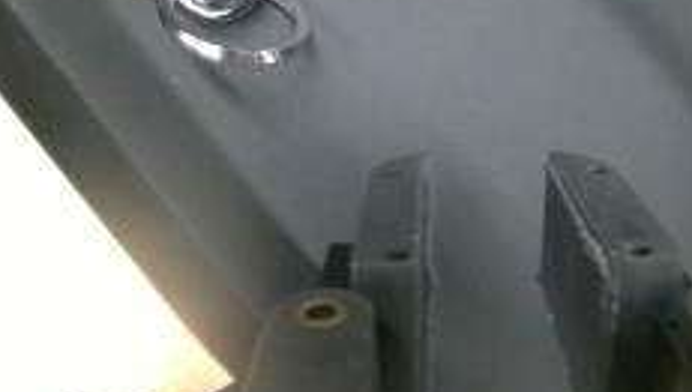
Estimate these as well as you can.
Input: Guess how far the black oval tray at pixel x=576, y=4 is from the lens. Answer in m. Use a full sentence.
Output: The camera is separated from the black oval tray at pixel x=576, y=4 by 0.145 metres.
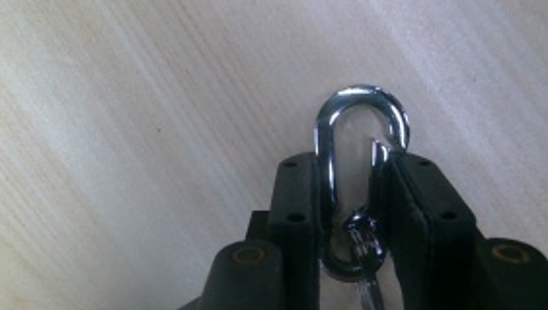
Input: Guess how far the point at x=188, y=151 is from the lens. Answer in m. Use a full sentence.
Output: The camera is separated from the point at x=188, y=151 by 0.114 metres.
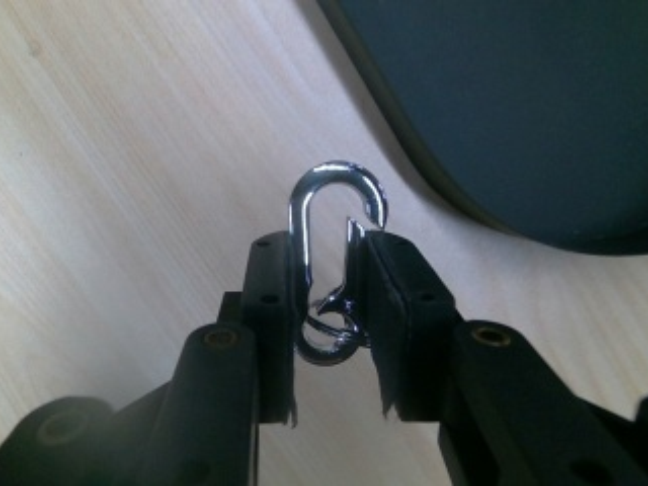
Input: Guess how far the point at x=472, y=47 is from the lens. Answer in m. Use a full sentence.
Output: The camera is separated from the point at x=472, y=47 by 0.171 metres.
